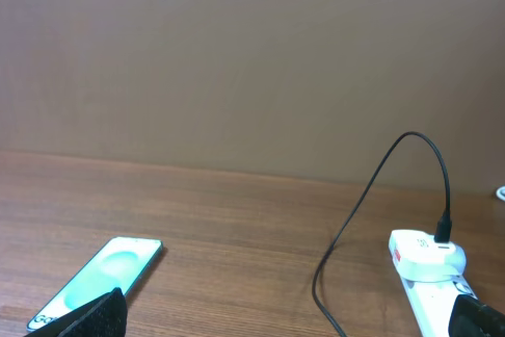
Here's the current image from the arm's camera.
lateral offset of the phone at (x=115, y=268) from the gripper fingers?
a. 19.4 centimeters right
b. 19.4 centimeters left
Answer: b
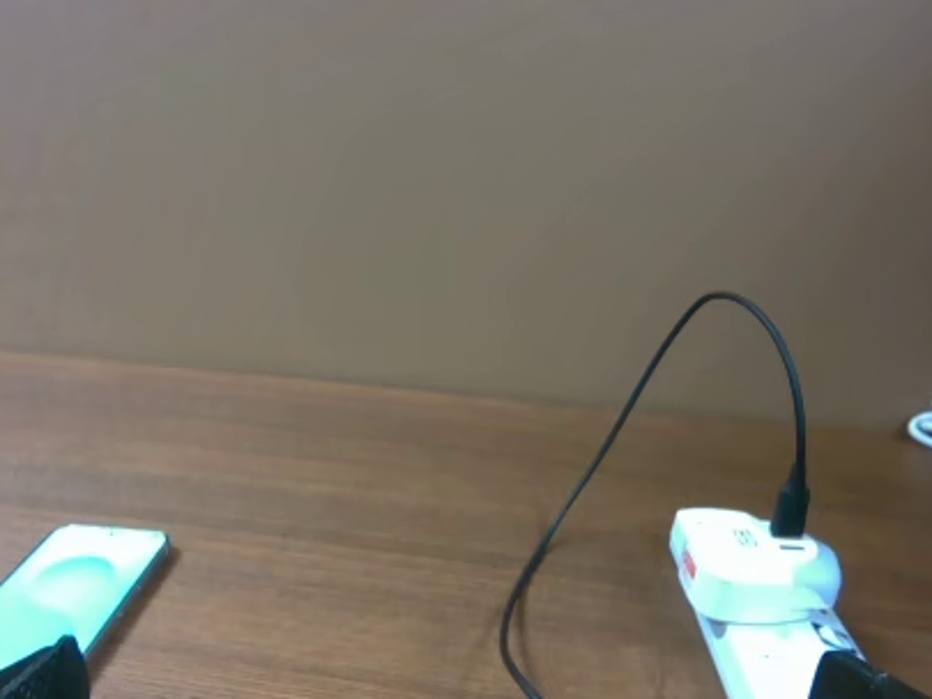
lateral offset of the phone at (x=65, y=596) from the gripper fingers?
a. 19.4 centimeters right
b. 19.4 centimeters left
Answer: b
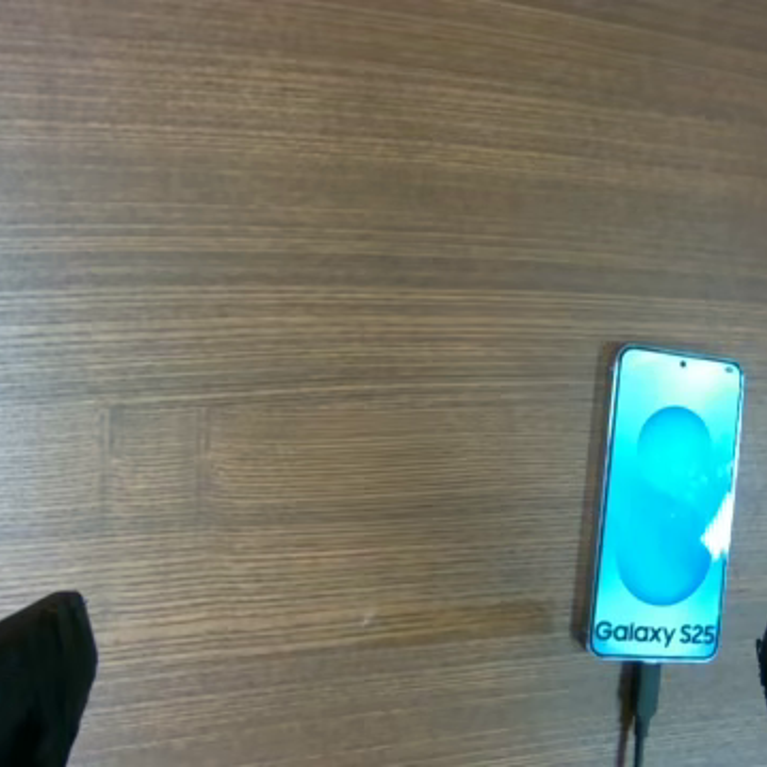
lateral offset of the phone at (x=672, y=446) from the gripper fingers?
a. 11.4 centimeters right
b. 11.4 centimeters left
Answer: a
